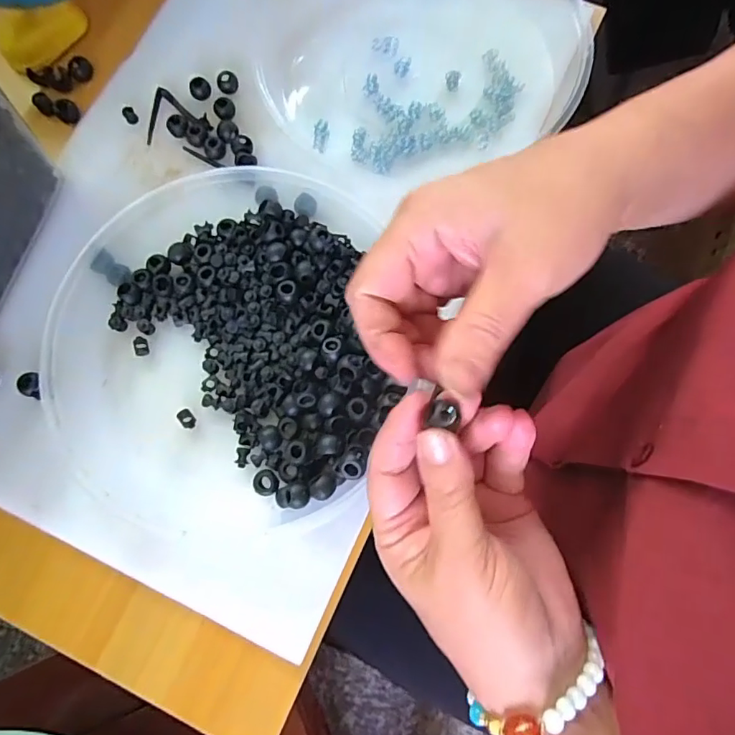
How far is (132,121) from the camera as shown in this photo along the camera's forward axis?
1.301ft

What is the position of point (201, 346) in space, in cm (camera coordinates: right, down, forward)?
(-11.1, -1.4, 34.1)

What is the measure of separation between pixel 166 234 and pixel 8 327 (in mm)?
134

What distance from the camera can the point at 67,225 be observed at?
388 millimetres

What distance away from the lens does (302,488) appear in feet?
0.979

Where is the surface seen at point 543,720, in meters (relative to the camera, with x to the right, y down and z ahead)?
(0.070, 0.140, 0.204)

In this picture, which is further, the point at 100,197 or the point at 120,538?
the point at 100,197

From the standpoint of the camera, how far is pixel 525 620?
0.198 meters

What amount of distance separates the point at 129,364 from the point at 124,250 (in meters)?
0.081

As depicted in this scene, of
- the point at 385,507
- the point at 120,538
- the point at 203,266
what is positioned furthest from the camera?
the point at 203,266

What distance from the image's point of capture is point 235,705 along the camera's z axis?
302 mm

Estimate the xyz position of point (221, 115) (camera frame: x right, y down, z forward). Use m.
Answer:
(-0.112, -0.193, 0.393)

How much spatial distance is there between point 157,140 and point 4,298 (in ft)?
0.533

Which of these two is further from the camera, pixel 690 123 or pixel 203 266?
pixel 203 266

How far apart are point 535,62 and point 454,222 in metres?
0.286

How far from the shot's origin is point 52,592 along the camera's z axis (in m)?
0.323

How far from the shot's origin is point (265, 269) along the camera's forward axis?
34.7cm

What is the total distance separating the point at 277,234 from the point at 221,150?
0.093m

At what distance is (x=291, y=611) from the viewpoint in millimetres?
304

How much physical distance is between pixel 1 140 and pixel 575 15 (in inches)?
16.86

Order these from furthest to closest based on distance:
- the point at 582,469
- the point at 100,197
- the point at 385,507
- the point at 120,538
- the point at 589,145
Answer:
the point at 100,197 > the point at 120,538 > the point at 582,469 > the point at 385,507 > the point at 589,145

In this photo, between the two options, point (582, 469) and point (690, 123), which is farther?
point (582, 469)

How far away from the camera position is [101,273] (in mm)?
360
